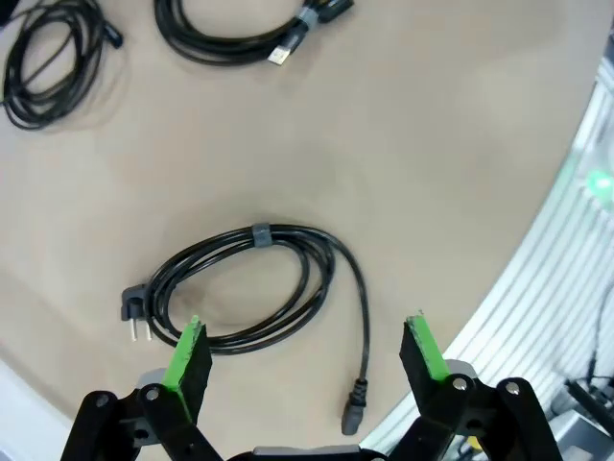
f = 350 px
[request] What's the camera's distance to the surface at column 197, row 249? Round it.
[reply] ~26 cm
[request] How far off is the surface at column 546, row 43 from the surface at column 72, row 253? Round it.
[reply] ~51 cm
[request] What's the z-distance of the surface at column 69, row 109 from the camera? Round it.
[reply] ~25 cm
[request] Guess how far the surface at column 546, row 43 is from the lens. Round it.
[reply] ~25 cm
